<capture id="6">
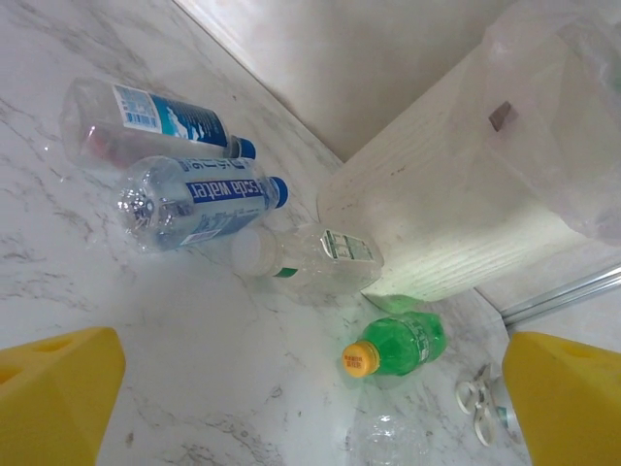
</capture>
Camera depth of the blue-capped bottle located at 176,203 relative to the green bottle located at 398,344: closer.
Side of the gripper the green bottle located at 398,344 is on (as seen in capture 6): right
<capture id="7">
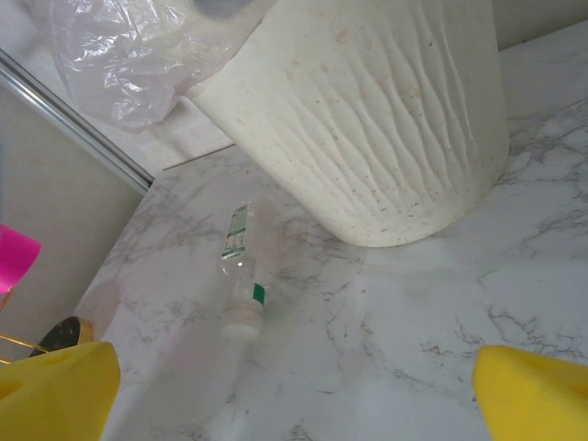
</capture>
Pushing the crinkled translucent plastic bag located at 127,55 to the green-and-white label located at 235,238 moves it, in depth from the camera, farther
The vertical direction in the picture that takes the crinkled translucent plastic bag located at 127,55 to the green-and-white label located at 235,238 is down.
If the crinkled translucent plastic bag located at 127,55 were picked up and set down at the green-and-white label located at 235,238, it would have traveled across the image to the right.
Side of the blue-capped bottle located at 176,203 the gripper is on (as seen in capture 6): right
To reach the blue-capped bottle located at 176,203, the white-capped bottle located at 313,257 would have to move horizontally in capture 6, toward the left.
